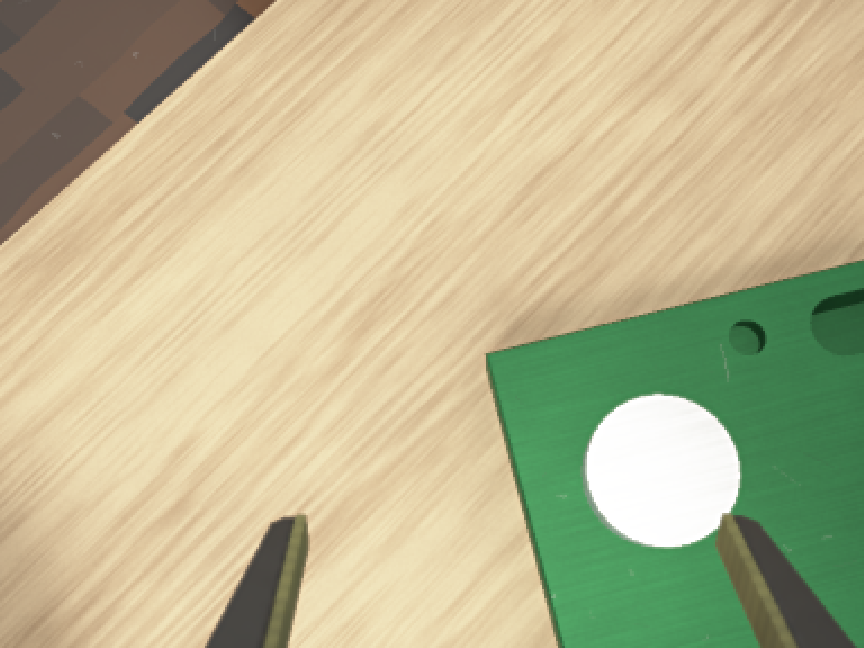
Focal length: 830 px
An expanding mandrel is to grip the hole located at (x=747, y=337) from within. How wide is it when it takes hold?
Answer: Roughly 0.3 in.
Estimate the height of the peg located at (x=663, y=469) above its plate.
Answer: Roughly 0.4 in.
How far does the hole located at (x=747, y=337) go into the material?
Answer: Roughly 0.2 in.
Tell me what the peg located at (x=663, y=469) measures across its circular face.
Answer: Roughly 1.1 in.
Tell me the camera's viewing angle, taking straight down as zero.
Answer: Roughly 16°.
